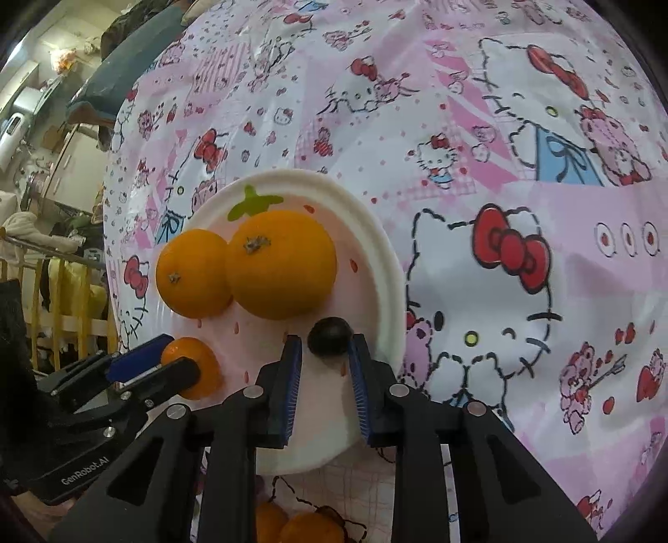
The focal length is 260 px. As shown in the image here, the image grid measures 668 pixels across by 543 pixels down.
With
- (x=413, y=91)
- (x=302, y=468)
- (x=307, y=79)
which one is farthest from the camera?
(x=307, y=79)

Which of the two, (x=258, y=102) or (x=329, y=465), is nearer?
(x=329, y=465)

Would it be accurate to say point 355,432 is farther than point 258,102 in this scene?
No

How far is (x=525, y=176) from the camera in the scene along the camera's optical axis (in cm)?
9.5

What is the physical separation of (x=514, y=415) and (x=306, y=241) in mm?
138

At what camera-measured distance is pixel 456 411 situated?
0.067 metres

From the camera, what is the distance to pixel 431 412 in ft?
0.216

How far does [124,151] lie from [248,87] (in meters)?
0.240

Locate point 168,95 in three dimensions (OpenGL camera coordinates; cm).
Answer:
(-24.3, 28.7, -27.2)

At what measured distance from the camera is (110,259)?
0.314 meters

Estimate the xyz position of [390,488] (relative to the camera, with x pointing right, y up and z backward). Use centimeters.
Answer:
(3.7, -11.7, -10.4)

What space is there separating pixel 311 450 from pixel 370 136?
193 millimetres

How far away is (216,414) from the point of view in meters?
0.070

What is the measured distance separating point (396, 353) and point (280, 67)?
0.845 ft

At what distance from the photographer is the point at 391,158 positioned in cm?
14.2

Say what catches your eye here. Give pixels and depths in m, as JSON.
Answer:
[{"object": "dark grape", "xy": [328, 337], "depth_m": 0.131}]

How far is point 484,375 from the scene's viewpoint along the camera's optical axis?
0.094 m

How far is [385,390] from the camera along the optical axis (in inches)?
3.11
